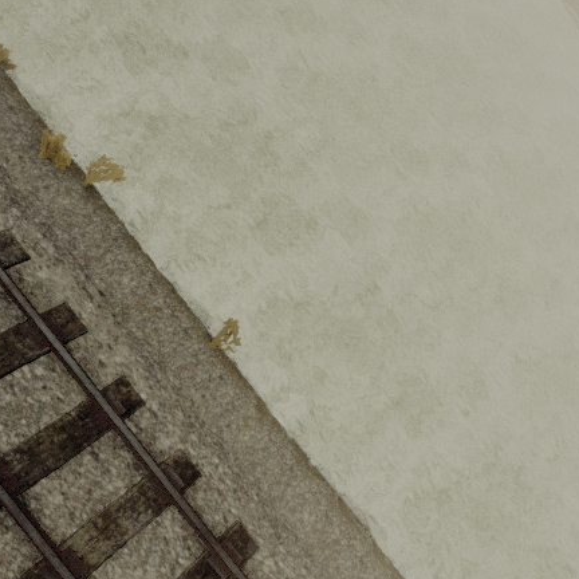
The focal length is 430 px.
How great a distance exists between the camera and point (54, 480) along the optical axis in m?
5.70

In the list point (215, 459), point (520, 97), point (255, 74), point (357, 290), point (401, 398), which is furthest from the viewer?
point (520, 97)

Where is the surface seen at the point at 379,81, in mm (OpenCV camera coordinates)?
(2962, -6639, 14549)

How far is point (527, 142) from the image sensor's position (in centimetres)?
1661

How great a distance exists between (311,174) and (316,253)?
2.37 m

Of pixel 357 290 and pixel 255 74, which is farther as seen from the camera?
pixel 255 74

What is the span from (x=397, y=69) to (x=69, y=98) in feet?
34.2

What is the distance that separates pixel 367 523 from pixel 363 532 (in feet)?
1.86

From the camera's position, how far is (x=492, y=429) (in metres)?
10.5

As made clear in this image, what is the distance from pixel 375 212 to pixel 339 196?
115 cm

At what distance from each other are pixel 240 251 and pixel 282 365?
2.76 m

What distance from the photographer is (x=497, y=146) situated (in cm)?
1571

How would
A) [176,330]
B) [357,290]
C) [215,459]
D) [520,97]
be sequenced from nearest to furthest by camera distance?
[215,459]
[176,330]
[357,290]
[520,97]

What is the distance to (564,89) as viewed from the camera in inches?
776

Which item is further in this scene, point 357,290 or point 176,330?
point 357,290

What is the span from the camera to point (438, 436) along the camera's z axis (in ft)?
32.1

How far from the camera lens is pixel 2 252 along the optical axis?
21.9 feet

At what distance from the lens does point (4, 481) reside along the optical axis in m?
5.44

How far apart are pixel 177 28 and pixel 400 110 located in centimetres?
692

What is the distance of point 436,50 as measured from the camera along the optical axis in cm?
1655

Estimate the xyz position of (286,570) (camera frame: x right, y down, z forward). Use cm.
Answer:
(-5, 438, 625)

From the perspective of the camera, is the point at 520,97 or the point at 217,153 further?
the point at 520,97

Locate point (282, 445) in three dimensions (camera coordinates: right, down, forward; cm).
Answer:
(-12, 275, 726)
